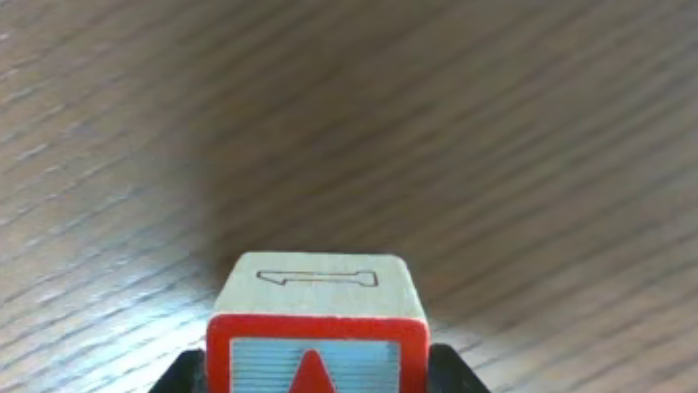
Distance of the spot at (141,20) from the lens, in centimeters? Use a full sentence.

The estimated depth of the spot at (141,20) from the camera is 10cm.

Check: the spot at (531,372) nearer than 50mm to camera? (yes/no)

no

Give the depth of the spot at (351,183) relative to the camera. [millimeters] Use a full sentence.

The spot at (351,183) is at a depth of 109mm.

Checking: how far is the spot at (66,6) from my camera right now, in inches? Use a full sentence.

The distance from the camera to the spot at (66,6) is 4in.

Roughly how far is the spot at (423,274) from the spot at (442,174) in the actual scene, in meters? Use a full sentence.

The spot at (442,174) lies at a distance from the spot at (423,274) of about 0.02m.

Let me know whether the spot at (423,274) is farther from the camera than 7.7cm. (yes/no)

yes

